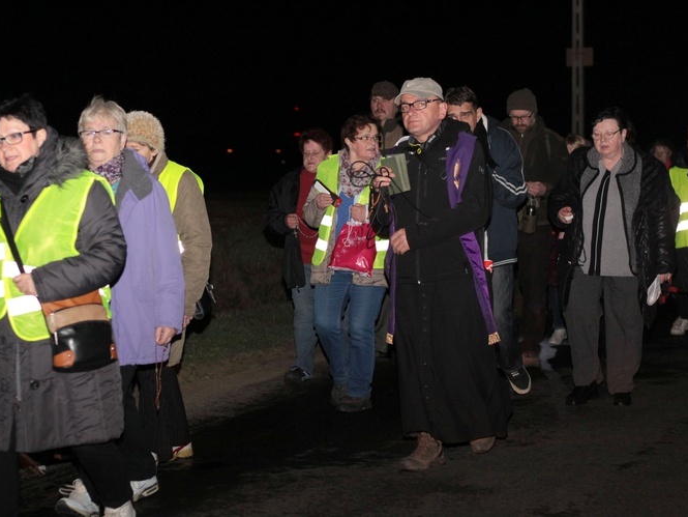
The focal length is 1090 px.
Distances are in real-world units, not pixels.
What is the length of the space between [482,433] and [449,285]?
3.01ft

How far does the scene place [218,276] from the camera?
45.4 feet

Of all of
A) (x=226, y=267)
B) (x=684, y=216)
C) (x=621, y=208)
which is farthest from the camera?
(x=226, y=267)

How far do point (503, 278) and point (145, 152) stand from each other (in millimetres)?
3375

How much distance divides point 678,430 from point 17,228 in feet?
15.3

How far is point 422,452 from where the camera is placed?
6493 mm

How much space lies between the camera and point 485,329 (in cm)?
654

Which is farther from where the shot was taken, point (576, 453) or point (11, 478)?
point (576, 453)

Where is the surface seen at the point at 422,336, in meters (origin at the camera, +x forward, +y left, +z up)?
(6.51, -0.47, -0.46)

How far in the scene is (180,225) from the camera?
648 cm

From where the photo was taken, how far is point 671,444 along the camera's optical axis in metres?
7.00

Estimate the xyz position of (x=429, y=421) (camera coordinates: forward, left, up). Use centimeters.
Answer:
(652, -51, -97)

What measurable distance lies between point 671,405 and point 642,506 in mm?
2541

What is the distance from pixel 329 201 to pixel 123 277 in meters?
2.58

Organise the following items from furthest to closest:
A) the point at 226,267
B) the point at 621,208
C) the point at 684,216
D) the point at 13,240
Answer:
1. the point at 226,267
2. the point at 684,216
3. the point at 621,208
4. the point at 13,240

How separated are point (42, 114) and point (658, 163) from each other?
4.77 m

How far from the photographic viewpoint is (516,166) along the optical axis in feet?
26.5

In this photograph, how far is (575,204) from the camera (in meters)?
8.05

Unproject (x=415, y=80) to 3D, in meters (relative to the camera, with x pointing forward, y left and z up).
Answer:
(6.46, -0.42, 1.06)

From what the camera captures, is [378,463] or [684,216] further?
[684,216]

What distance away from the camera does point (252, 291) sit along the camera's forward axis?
14052mm

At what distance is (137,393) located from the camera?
8642 mm

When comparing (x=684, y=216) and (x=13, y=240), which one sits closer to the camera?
(x=13, y=240)
